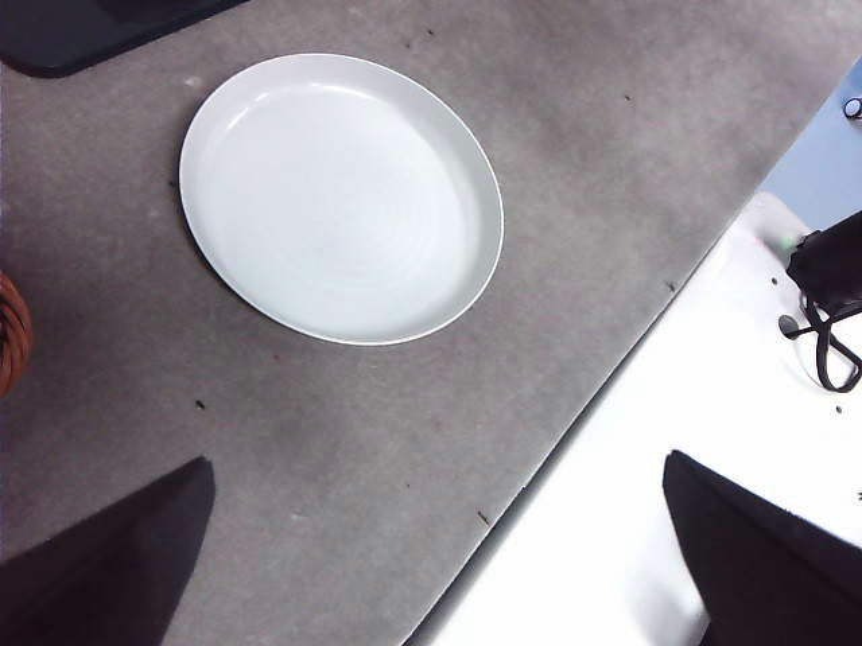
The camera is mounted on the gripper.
Question: Suppose a camera move to centre the wicker basket @ column 16, row 326 is too small. Which side of centre will the wicker basket @ column 16, row 326 still be on, left or right?
Answer: left

Question: Turning the photo upside down by flipping it top to bottom, on which side would the wicker basket @ column 16, row 326 appear, right or left?
Answer: left

